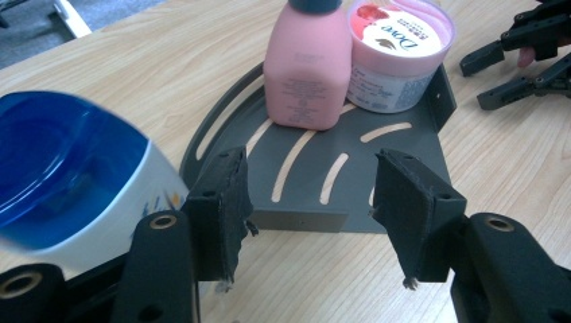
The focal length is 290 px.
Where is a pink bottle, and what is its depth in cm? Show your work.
Location: (307, 55)
Edges: (264, 65), (350, 65)
Apparent size = 350 - 264 = 86 px
True size ≈ 6.6 cm
Distance from the camera = focal length × true size / apparent size = 290 × 6.6 / 86 = 22.3 cm
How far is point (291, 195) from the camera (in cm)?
24.7
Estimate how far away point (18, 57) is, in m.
1.240
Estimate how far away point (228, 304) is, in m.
0.205
